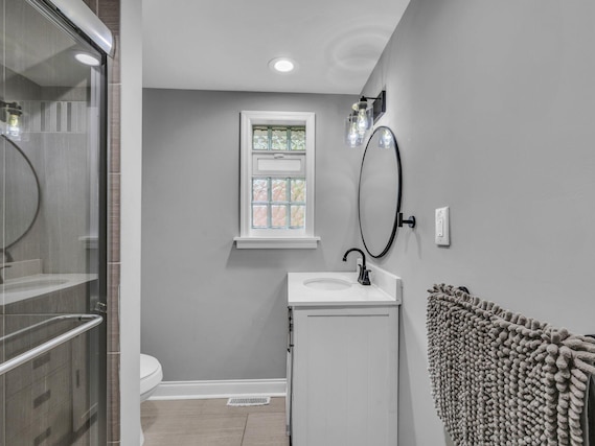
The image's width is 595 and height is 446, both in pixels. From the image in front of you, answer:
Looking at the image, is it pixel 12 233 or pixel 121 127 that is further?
pixel 121 127

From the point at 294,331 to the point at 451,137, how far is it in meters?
1.08

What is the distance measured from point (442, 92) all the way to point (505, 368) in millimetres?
935

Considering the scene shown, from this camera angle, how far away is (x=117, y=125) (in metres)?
1.19

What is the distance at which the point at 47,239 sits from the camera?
959 mm

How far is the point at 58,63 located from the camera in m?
0.99

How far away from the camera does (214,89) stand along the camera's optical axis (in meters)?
2.40

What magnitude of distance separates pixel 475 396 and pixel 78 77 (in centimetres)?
153

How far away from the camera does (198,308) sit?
239 centimetres

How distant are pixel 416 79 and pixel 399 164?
39 cm

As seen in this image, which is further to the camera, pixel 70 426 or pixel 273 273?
pixel 273 273

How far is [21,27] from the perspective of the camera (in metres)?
0.86

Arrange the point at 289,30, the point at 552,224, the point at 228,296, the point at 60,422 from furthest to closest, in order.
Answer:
the point at 228,296 > the point at 289,30 > the point at 60,422 > the point at 552,224

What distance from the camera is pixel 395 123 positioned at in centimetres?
163

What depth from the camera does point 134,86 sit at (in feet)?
4.06

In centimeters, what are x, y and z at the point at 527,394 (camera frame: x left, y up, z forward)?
(-46, -34, 60)

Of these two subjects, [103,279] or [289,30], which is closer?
[103,279]

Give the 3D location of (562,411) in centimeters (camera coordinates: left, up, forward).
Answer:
(-45, -32, 52)

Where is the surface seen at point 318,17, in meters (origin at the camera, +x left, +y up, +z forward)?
(-0.11, 1.04, 1.57)

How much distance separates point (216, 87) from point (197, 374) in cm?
217

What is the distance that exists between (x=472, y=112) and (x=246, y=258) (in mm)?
1828

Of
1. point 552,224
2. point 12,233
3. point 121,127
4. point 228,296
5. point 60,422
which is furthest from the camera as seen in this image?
point 228,296

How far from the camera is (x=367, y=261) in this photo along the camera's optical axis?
7.27ft
